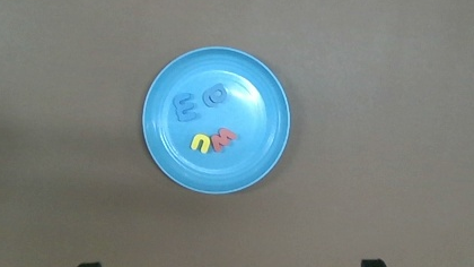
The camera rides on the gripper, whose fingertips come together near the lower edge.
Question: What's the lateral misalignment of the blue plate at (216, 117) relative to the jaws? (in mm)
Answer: 48 millimeters to the left

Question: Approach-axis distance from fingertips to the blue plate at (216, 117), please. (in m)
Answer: ~0.443 meters

